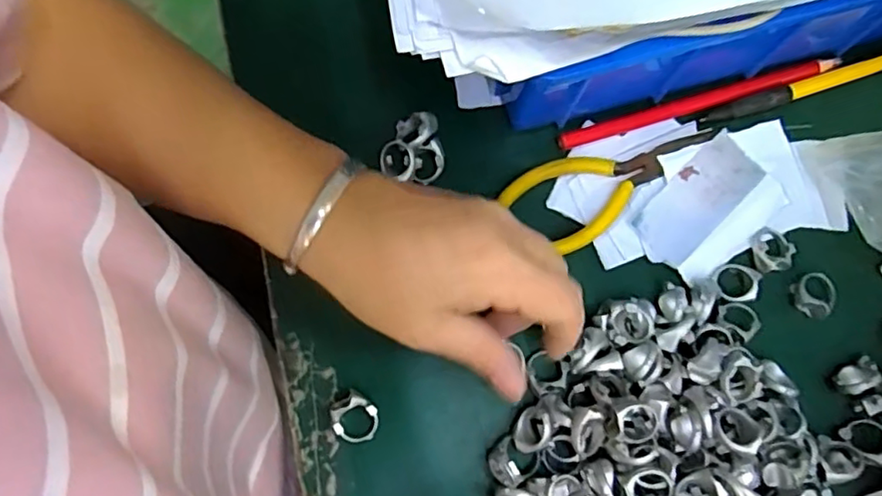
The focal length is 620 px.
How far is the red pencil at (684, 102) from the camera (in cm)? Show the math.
Edges: (559, 144), (839, 60)
Real size parallel to the image plane ~ 15.9 cm
Apparent size = sqrt((839 - 559)**2 + (144 - 60)**2) = 292 px
Distance from the camera = focal length * real size / apparent size = 620 * 15.9 / 292 = 33.8 cm
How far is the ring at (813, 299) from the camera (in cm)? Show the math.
Edges: (790, 295), (836, 295)
Real size parallel to the image plane ~ 2.4 cm
Apparent size = 836 - 790 = 46 px
Distance from the camera = focal length * real size / apparent size = 620 * 2.4 / 46 = 32.3 cm
